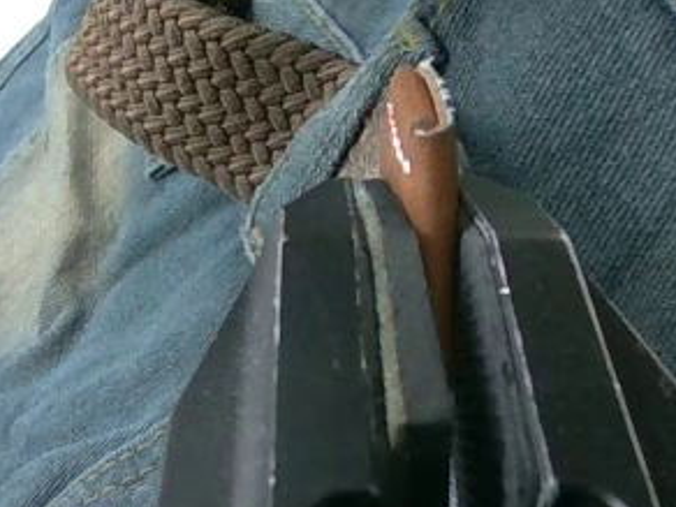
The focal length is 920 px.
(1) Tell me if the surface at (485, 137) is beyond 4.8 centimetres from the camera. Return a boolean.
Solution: True
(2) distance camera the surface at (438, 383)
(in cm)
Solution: 6.2 centimetres.
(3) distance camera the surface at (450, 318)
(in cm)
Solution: 7.6 centimetres.
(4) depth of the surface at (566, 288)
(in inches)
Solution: 2.7 inches.
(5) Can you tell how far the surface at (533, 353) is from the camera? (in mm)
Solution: 63 millimetres.
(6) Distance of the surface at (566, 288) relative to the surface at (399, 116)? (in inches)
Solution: 0.9 inches.
